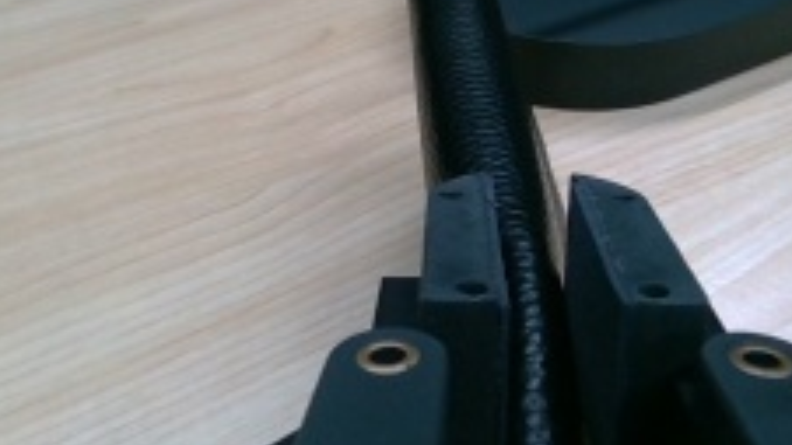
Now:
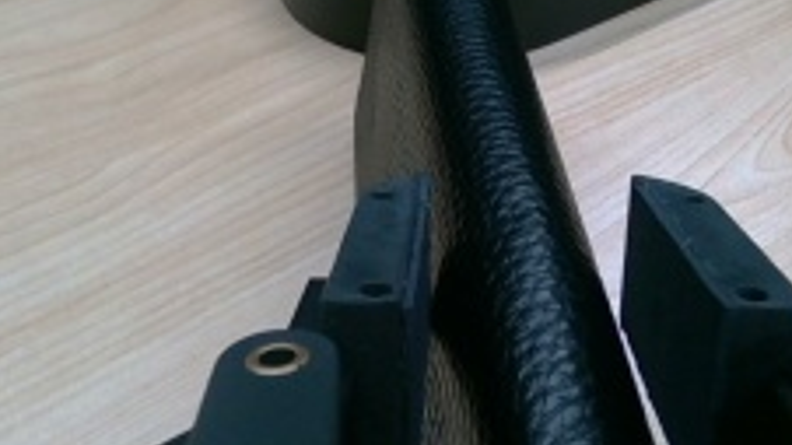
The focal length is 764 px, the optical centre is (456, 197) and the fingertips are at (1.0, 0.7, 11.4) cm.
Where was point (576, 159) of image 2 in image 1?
[707, 208]
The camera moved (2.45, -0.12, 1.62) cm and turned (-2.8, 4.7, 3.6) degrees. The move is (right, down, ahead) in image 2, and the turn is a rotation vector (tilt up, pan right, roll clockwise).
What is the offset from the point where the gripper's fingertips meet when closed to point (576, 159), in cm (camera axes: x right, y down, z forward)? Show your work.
Match in image 1: (707, 208)
Lens distortion: small
Without the rotation = (707, 208) rotated by (2.8, -4.7, -3.6) degrees = (639, 157)
Shift in x = 639 - 576 = 63 px
Pixels from centre = 639 - 456 = 183 px
Depth = (focal length * move right - pixels from centre * move ahead) / shift = (764 * 2.45 - 183 * 1.62) / 63 = (1871.8 - 296.46) / 63 = 1575.34 / 63 = 25.0 cm
Right of the camera = (x - centre x) * depth / focal length = (576 - 456) * 25.0 / 764 = 3.9 cm
Down from the camera = (y - centre y) * depth / focal length = (159 - 197) * 25.0 / 764 = -1.2 cm
From the fingertips = (right, down, depth) - fingertips = (3.9, -1.2, 25.0) - (1.0, 0.7, 11.4) = (2.9, -1.9, 13.6) cm
Between the fingers? no
